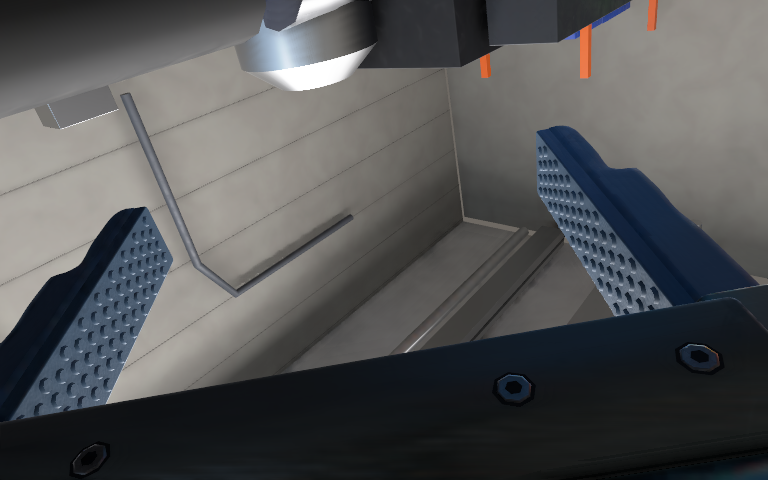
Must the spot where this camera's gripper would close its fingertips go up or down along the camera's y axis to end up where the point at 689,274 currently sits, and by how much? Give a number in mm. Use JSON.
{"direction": "down", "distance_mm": 18}

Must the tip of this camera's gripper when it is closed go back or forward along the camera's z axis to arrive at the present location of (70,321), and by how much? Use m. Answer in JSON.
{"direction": "back", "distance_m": 0.043}

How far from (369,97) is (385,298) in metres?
1.971

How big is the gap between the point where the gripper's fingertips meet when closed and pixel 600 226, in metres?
0.072

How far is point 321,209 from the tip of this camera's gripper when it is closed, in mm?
4464

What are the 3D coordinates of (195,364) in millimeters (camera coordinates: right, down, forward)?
(-1418, 937, 3928)

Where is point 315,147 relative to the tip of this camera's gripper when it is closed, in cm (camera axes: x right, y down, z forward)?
(-56.4, -76.4, 423.0)

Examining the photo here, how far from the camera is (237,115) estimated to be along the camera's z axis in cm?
377.1

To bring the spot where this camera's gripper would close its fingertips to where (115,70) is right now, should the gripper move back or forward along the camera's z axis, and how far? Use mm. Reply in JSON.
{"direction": "forward", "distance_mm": 452}

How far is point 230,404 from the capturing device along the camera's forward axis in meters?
0.065

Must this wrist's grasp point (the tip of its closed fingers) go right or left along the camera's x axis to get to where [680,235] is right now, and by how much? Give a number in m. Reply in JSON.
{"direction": "right", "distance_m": 0.065}

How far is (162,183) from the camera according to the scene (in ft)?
10.840

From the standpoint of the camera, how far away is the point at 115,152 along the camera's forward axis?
3.194 m

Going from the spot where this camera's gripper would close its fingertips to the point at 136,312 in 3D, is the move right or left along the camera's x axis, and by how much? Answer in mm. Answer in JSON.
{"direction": "left", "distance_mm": 51}

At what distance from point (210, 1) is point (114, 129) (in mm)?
2920

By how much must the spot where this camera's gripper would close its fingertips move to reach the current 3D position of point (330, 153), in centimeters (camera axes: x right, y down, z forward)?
(-45.2, -73.7, 437.1)

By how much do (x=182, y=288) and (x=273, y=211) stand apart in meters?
0.922

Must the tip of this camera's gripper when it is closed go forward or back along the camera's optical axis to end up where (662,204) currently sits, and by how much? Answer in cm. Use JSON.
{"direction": "back", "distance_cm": 4.8}

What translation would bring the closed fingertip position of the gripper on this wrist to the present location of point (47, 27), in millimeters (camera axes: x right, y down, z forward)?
(-322, -199, 366)

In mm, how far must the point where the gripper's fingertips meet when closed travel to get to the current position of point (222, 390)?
91
